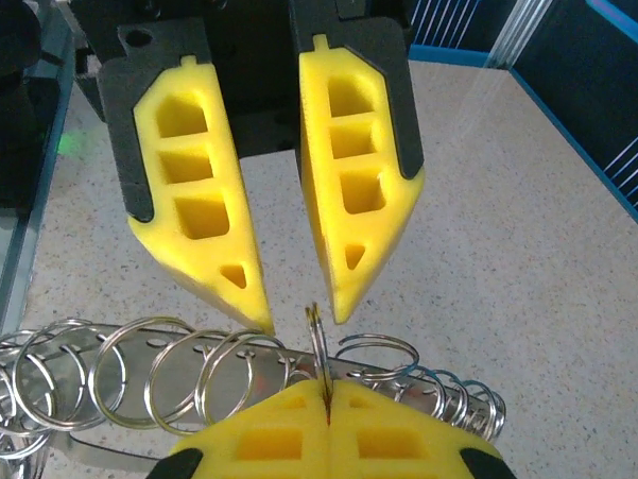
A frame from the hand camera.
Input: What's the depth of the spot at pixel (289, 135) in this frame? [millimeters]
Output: approximately 153 mm
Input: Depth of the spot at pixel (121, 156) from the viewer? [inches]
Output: approximately 3.7 in
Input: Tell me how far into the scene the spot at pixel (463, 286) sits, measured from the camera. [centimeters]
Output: approximately 42.0 cm
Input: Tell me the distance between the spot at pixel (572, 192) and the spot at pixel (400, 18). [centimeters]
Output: approximately 54.8 cm
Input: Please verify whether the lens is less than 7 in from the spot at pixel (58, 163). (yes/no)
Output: no
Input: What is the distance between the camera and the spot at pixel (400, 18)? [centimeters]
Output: approximately 12.8 cm
